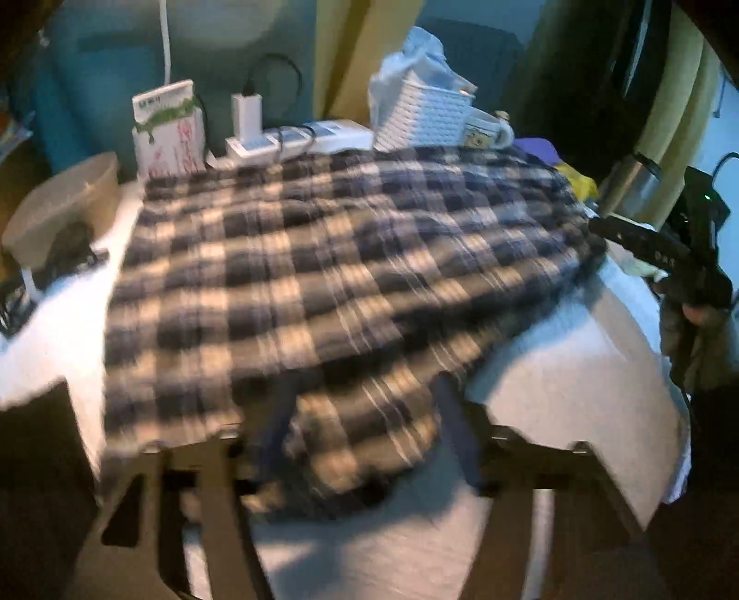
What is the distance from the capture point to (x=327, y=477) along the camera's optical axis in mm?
112

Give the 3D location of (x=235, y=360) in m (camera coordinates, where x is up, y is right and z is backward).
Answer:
(-0.029, -0.070, -0.139)

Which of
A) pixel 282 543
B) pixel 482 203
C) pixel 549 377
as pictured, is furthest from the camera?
pixel 482 203

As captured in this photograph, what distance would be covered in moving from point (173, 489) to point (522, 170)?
392mm

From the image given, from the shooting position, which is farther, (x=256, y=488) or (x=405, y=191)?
(x=405, y=191)

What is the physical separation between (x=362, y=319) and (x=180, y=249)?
15.0 cm

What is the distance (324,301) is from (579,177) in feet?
1.471

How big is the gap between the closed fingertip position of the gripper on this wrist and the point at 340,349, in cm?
2.4

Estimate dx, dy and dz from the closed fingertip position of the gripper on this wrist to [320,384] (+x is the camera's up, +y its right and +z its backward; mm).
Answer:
(-5, -23, -8)

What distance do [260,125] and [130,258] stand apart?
0.703 feet

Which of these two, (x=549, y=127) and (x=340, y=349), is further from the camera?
(x=549, y=127)

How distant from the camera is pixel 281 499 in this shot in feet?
0.331

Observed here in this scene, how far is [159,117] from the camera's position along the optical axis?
0.169 metres

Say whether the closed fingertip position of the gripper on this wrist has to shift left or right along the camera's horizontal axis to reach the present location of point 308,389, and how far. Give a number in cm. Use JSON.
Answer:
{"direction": "left", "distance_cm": 2.9}

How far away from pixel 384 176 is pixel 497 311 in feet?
0.521

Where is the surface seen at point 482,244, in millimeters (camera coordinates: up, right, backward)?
(45, 85, -195)

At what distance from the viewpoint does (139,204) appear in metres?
0.217

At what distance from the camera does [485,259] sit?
0.604 feet

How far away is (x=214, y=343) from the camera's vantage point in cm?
14.2

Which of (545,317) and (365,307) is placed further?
(545,317)

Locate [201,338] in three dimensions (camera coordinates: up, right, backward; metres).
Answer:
(-0.019, -0.096, -0.143)

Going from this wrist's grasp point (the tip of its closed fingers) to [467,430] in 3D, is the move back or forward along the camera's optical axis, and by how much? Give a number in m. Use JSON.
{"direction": "back", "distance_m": 0.054}

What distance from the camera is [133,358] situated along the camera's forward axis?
0.128 metres

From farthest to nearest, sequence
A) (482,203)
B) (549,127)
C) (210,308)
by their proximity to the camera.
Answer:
1. (549,127)
2. (482,203)
3. (210,308)

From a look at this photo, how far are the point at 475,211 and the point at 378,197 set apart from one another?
3.51 inches

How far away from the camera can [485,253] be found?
0.618 feet

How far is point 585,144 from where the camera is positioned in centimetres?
62.4
